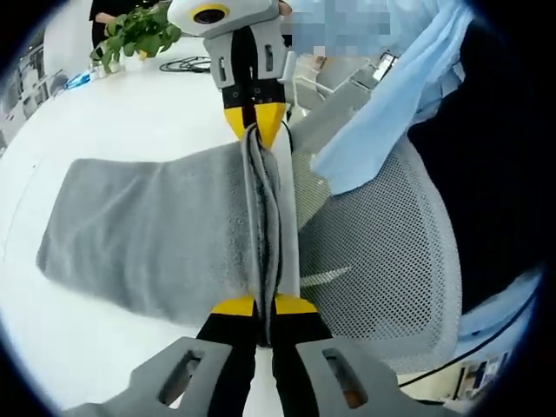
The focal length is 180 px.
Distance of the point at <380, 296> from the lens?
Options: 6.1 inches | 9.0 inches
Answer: 6.1 inches
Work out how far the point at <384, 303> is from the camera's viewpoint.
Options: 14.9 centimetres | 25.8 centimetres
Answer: 14.9 centimetres
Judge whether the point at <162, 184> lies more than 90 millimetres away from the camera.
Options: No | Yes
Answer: Yes
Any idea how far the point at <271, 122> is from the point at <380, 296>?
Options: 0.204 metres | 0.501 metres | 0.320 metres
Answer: 0.204 metres
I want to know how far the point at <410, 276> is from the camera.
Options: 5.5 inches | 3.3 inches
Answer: 5.5 inches
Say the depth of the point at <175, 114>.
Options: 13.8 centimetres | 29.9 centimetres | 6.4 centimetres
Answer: 29.9 centimetres
